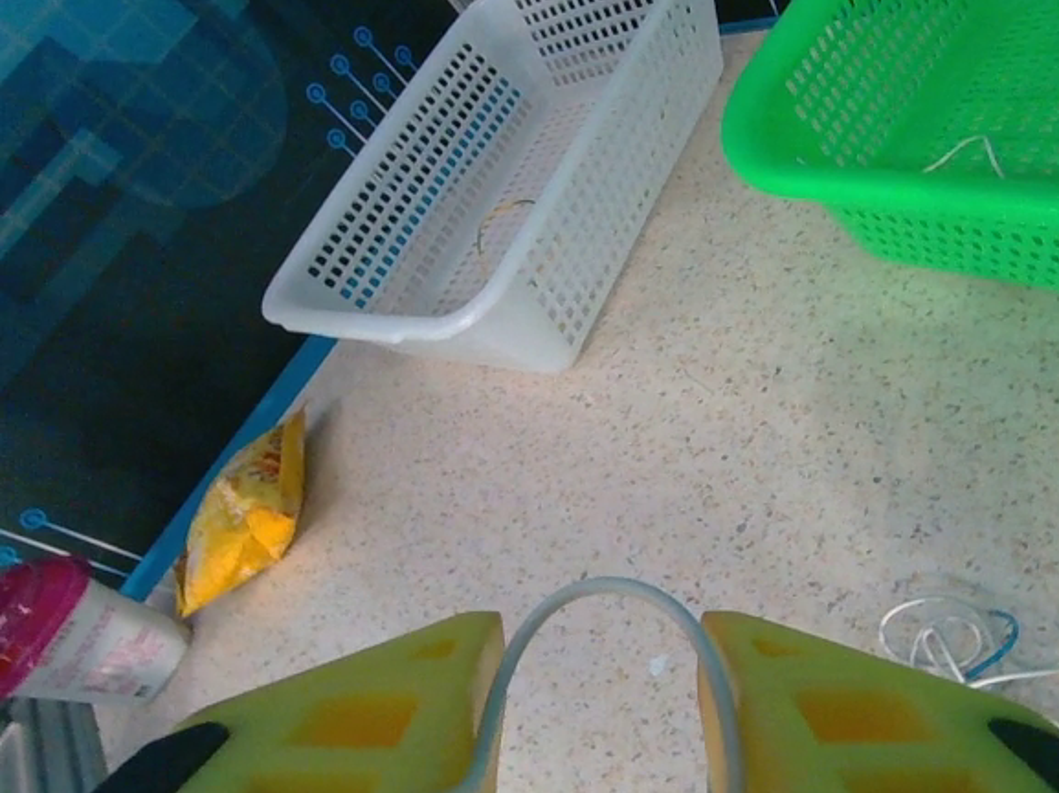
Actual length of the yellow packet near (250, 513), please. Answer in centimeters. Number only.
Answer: 15.8
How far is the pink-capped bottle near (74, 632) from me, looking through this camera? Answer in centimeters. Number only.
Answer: 45.9
